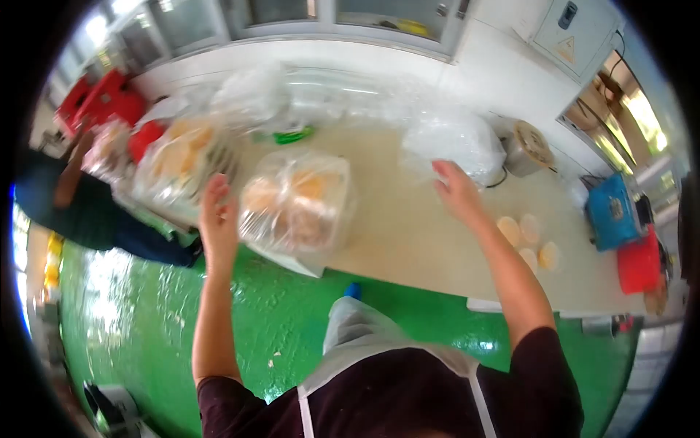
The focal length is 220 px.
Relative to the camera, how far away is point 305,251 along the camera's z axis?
0.476 meters

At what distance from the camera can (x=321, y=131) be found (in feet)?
2.034

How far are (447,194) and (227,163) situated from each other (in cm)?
57.4

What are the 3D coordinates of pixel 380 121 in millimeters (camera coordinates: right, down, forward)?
(70, -305, 588)

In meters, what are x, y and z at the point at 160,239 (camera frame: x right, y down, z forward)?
(-1.557, 0.084, 1.270)

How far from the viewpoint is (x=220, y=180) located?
30.8 cm

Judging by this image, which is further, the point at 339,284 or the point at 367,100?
the point at 339,284

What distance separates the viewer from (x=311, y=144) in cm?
63.9

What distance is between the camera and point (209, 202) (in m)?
0.270

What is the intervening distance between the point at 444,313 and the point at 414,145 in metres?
1.011

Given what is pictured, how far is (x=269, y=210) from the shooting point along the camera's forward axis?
1.406ft

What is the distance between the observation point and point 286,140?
24.94 inches

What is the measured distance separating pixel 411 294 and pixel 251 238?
3.148 feet

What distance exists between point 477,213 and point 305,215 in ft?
1.031

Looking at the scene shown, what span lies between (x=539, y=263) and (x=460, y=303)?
770 millimetres

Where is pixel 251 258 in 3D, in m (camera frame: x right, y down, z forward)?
(-0.657, 0.190, 1.298)

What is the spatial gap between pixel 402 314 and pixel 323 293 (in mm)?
480

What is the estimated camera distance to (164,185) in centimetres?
38.7

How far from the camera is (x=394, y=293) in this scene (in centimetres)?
117.1
